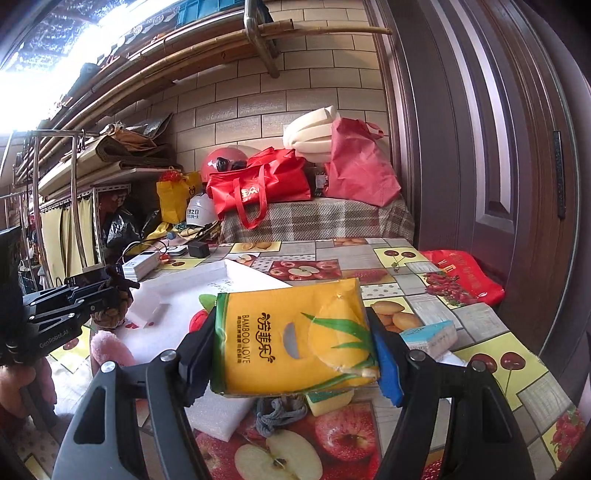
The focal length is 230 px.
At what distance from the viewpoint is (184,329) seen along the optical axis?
296mm

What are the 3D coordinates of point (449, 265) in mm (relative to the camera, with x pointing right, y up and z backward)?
(527, -50, -637)

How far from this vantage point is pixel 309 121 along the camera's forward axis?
788mm

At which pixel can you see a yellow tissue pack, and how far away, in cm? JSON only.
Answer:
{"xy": [295, 339], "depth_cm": 9.0}

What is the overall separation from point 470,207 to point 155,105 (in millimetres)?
1819

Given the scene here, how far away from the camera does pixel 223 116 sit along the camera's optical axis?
1080 millimetres

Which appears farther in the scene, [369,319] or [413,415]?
[369,319]

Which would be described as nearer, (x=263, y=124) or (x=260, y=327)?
(x=260, y=327)

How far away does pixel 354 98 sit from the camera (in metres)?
0.967

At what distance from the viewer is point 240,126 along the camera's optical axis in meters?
1.088

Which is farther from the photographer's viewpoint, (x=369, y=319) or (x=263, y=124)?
(x=263, y=124)

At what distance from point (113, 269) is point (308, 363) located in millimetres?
224

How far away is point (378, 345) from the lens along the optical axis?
8.5 cm

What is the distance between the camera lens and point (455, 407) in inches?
2.06

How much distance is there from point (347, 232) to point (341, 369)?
742mm

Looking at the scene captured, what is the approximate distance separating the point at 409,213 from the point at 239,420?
2.592ft

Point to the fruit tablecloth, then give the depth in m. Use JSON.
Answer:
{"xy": [480, 332], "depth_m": 0.218}

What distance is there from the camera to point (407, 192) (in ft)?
2.643

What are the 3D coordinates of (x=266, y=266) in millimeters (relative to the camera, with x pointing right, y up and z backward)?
(-65, -38, -550)
